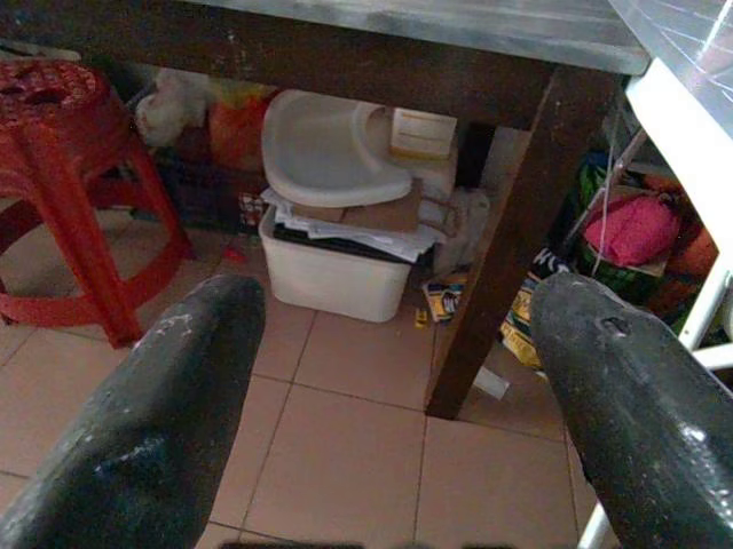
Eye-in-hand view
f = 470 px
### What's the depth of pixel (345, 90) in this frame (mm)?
Approximately 465 millimeters.

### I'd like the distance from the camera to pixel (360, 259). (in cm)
Approximately 87.4 centimeters.

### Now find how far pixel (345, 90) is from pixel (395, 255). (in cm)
Approximately 43.6 centimeters.

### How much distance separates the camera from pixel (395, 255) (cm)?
Approximately 86.8 centimeters.

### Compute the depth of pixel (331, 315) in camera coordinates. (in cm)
Approximately 101.8 centimeters.

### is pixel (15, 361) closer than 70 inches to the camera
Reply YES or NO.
YES.

